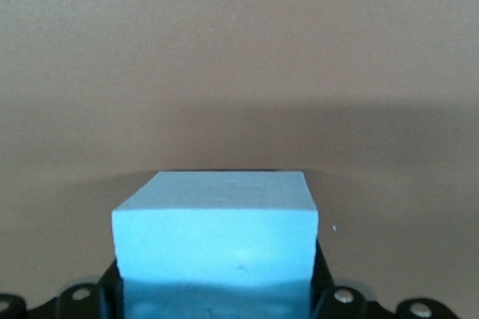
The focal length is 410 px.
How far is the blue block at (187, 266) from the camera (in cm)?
12.2
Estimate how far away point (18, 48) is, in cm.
17.5
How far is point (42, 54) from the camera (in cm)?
17.5
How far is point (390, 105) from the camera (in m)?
0.19
